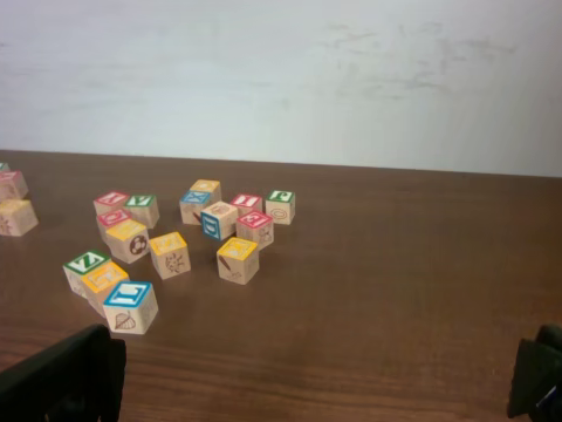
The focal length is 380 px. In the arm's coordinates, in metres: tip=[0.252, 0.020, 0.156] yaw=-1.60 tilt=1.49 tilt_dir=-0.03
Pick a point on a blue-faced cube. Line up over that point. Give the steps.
Blue-faced cube: pixel (130, 305)
Going straight down, the gripper lands: below the image
Gap right in the image: about -0.135 m
Gap up in the image: about 0.158 m
Image right, in the arm's axes = (cos(yaw), sin(yaw)) = (cos(-1.60), sin(-1.60)) = (-0.029, -1.000)
Image up, in the arm's axes = (-sin(yaw), cos(yaw)) = (1.000, -0.029)
Move = gap right * image right + gap up * image up = -0.135 * (-0.029, -1.000) + 0.158 * (1.000, -0.029) = (0.162, 0.130) m
New position = tip + move = (0.252, 0.020) + (0.162, 0.130) = (0.414, 0.150) m
Length of the move = sqrt(0.162^2 + 0.130^2) = 0.208 m
Lined up before the move (within 0.02 m)? 0.208 >= 0.02, so no
